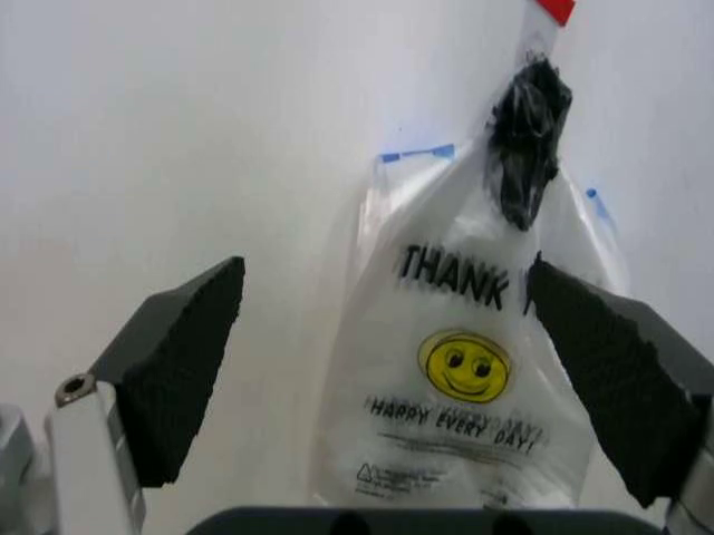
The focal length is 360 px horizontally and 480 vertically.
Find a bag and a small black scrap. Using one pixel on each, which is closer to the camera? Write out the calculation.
Bag: pixel (452, 409), depth ≈ 44.7 cm
Small black scrap: pixel (531, 112), depth ≈ 36.1 cm
Comparison: 36.1 < 44.7
Closer: small black scrap
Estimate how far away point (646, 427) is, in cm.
7.9
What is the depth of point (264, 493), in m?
0.487
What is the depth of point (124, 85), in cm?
33.5
